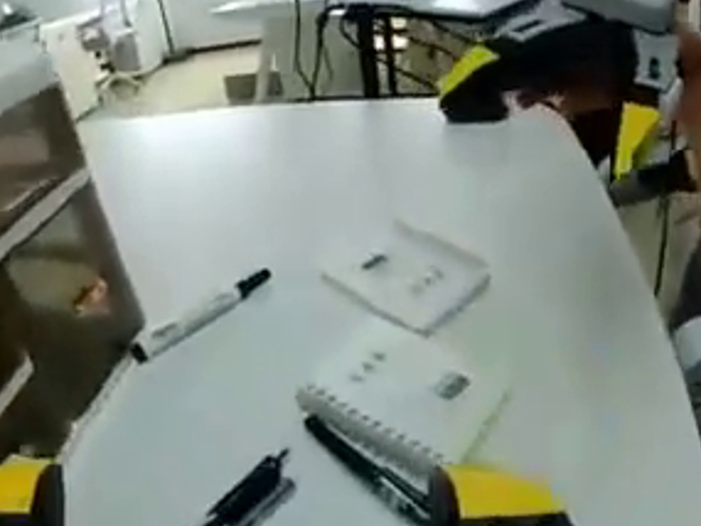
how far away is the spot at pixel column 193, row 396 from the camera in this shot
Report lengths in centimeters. 32.1 cm
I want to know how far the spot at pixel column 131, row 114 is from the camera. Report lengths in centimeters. 331.6 cm
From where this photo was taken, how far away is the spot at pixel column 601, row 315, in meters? 0.348 m
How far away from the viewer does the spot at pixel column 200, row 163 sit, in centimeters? 62.2 cm
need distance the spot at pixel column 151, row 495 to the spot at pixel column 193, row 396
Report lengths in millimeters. 77 mm
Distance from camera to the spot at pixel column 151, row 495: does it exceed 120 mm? yes
